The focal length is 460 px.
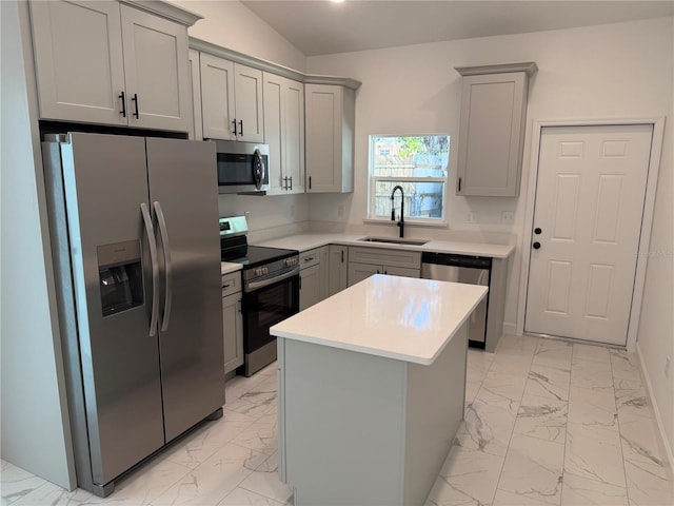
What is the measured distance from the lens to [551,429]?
112 inches

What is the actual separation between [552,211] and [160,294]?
3457 millimetres

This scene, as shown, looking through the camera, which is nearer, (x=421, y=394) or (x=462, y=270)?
(x=421, y=394)

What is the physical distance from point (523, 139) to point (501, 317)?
5.36 feet

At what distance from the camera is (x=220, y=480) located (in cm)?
235

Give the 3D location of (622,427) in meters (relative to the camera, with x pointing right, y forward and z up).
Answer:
(1.79, 2.86, -1.09)

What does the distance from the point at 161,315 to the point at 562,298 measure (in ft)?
11.7

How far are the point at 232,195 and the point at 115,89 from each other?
181 centimetres

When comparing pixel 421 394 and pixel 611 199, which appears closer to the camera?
pixel 421 394

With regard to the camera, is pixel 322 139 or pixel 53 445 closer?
pixel 53 445

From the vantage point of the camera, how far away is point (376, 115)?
15.6 ft

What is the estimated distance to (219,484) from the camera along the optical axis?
232cm

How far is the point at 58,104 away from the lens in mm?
2008

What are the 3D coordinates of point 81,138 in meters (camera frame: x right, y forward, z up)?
(-1.08, 1.93, 0.48)

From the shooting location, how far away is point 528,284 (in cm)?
438

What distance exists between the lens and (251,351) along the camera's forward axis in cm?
344

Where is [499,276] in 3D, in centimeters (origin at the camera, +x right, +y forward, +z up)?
(141, 396, -20)

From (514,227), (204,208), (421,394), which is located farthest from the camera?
(514,227)

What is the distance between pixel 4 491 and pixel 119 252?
4.37 feet

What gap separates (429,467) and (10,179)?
93.3 inches

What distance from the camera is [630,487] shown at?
2.32 metres

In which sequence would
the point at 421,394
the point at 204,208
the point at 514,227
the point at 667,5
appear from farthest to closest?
the point at 514,227
the point at 667,5
the point at 204,208
the point at 421,394

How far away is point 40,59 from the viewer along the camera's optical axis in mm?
1923
